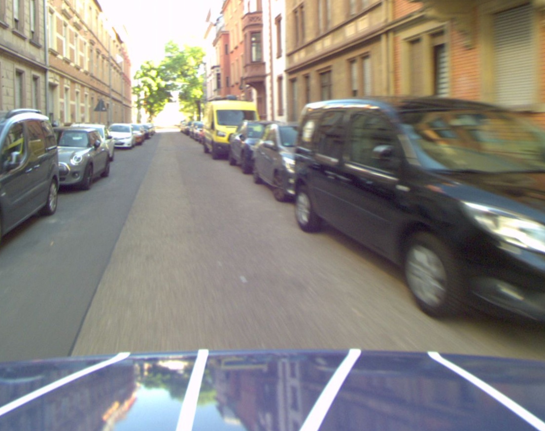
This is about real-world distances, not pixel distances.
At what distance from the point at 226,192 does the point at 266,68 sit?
19341 mm

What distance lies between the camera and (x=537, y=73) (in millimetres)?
8187

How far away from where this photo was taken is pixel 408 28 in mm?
11745

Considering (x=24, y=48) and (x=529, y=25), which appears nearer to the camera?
(x=529, y=25)

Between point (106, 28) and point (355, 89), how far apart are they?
102ft

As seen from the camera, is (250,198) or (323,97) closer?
(250,198)

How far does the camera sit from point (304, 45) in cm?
2028

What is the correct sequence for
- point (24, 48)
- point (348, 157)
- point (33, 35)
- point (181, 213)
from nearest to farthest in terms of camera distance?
point (348, 157) → point (181, 213) → point (24, 48) → point (33, 35)

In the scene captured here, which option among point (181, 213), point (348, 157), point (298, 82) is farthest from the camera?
point (298, 82)

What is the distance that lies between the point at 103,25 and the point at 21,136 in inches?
1420

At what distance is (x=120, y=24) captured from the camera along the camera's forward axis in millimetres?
48859

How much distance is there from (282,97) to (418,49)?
47.6 feet

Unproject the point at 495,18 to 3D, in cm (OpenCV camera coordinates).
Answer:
(436, -391, 909)

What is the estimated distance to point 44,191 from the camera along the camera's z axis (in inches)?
263

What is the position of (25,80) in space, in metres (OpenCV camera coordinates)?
(-9.64, -5.11, 15.65)

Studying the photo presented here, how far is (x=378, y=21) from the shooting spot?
13.3m

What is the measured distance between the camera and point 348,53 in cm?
1567

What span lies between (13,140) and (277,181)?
4.63 m

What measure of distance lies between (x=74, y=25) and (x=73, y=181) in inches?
763

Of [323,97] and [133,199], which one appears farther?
[323,97]

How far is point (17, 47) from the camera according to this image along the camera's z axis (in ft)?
48.1

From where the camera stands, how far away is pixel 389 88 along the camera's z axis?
13209 millimetres

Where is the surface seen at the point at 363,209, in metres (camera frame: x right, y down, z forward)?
(0.83, -0.08, 4.51)
